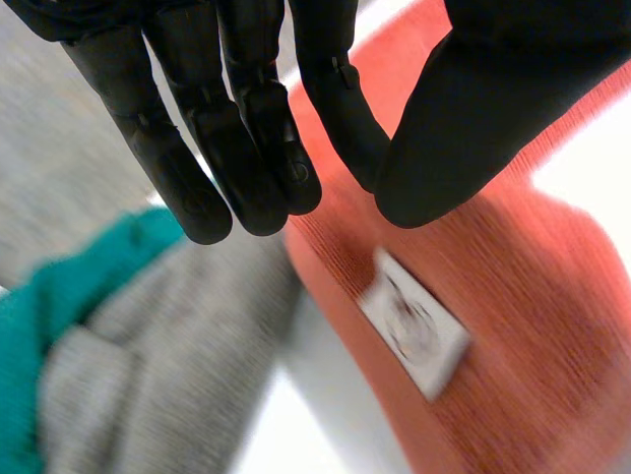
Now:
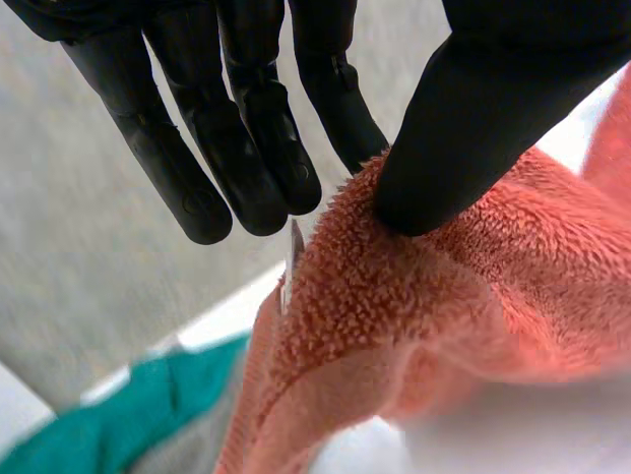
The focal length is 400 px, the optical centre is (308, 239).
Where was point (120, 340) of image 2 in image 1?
[82, 213]
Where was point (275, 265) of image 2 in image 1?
hidden
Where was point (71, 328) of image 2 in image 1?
[17, 203]
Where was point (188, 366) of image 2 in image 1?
[155, 214]
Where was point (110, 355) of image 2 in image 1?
[75, 232]
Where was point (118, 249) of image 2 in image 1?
[46, 97]
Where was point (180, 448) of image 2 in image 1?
[146, 285]
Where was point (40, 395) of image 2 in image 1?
[5, 285]
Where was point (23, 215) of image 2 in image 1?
out of view
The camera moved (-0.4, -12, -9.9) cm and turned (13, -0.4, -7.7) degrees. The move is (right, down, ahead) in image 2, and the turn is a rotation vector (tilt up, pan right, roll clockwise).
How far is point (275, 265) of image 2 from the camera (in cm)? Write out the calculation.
Same point in image 1: hidden, so can't triangulate
Estimated depth ≈ 72.6 cm
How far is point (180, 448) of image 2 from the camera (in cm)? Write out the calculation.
Same point in image 1: (146, 285)
Lens distortion: small
Without the rotation = (146, 285) rotated by (-13, 0.4, 7.7) degrees = (130, 357)
Disparity in y = 357 - 448 = -91 px
Pixels from centre = 357 - 239 = 118 px
Depth = (focal length · move down - pixels from centre · move ahead) / disparity = (400 · (-12) - 118 · (-9.9)) / (-91) = (-4800 - (-1168.2)) / (-91) = -3631.8 / (-91) = 39.9 cm
